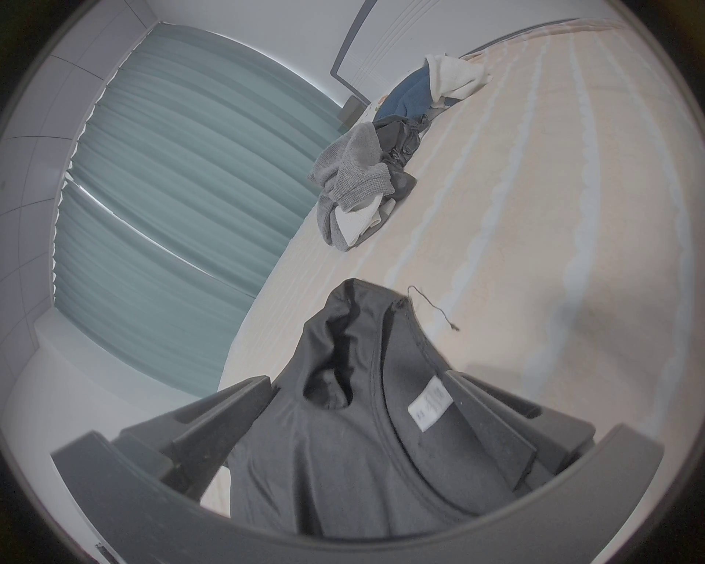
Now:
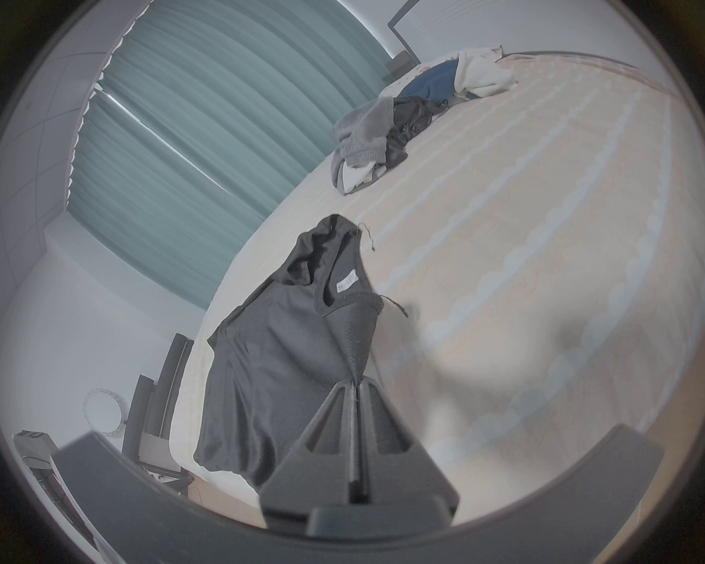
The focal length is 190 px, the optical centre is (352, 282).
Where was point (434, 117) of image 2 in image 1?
[421, 134]
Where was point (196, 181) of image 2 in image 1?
[178, 269]
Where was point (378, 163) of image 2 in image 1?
[385, 197]
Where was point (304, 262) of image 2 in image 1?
[328, 372]
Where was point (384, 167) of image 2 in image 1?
[393, 201]
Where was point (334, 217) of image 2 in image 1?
[348, 284]
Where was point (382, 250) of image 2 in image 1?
[473, 325]
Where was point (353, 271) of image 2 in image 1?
[434, 381]
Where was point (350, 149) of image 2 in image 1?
[344, 186]
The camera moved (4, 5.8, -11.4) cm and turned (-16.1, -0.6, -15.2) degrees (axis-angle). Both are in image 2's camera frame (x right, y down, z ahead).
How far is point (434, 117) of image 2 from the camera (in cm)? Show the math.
Match in image 1: (421, 134)
Lens distortion: too large to triangulate
Depth by eye ≈ 34.9 cm
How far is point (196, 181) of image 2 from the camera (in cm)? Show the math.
Match in image 1: (178, 269)
Lens distortion: too large to triangulate
Depth by eye ≈ 122.7 cm
